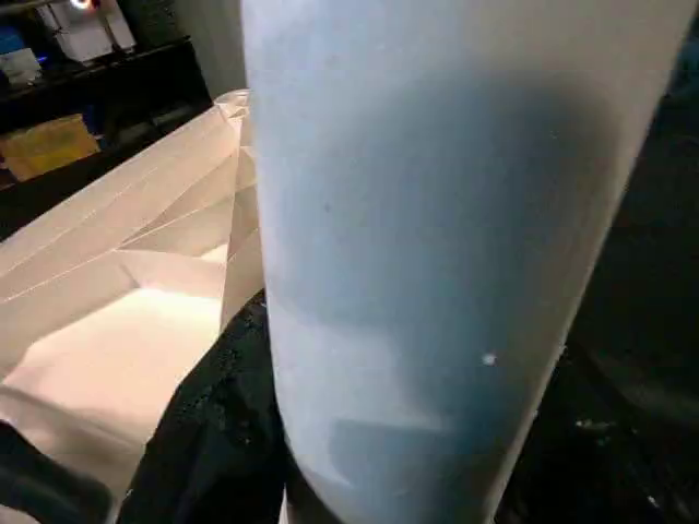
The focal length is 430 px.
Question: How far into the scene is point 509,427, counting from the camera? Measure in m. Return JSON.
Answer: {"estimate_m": 0.063}

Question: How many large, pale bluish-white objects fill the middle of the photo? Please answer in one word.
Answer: One

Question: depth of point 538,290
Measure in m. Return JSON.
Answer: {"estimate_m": 0.051}

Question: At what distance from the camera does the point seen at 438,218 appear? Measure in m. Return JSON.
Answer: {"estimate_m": 0.045}

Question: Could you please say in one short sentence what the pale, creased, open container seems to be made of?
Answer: It seems to be made of folded paper or thin card.

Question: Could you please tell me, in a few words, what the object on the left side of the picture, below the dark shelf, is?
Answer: An open, pale folded box or tray

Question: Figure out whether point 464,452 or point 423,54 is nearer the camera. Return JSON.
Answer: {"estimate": "point 423,54"}

